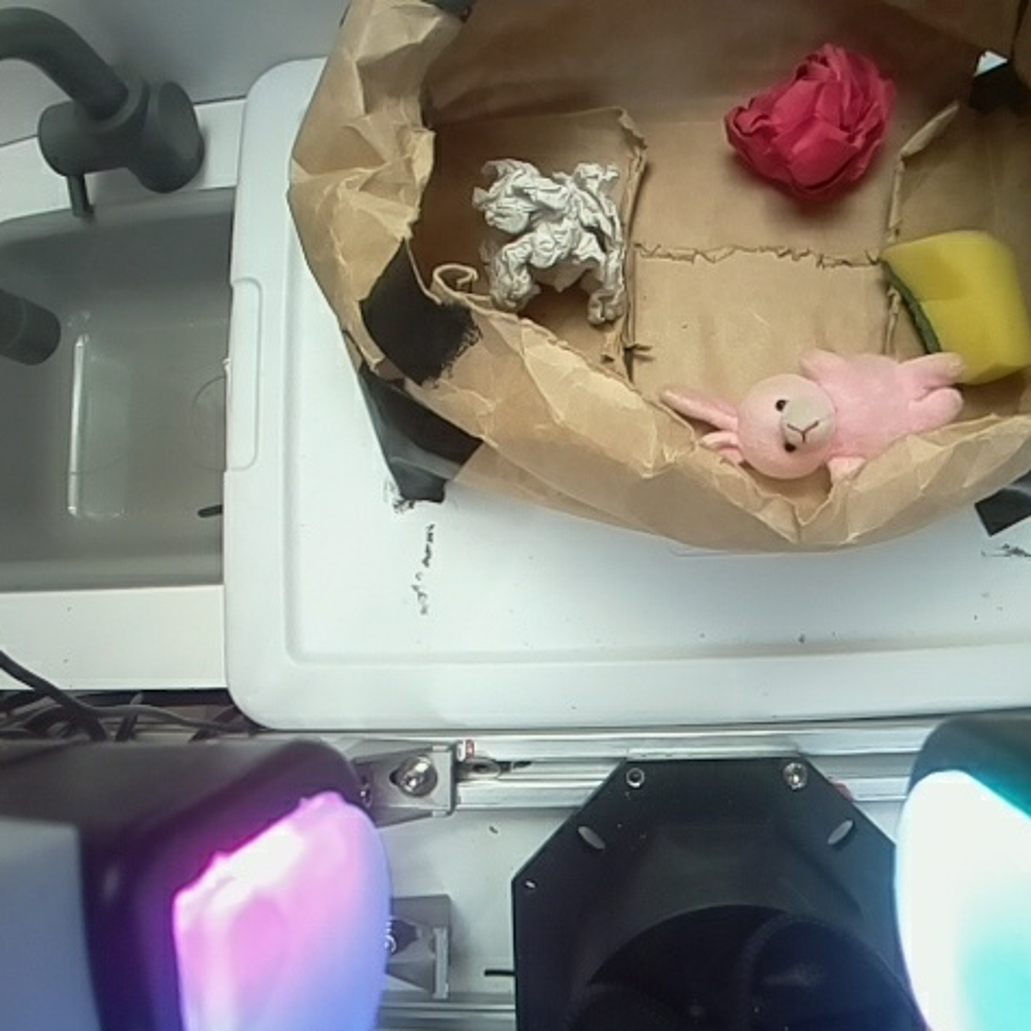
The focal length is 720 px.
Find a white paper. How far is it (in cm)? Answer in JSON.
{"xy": [547, 231], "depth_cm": 24.5}
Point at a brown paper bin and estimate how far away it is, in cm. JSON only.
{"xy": [368, 164], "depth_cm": 19.7}
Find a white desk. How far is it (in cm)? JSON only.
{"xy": [716, 634], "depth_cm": 28.0}
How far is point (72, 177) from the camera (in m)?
0.314
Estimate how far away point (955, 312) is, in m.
0.257
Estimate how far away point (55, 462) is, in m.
0.345
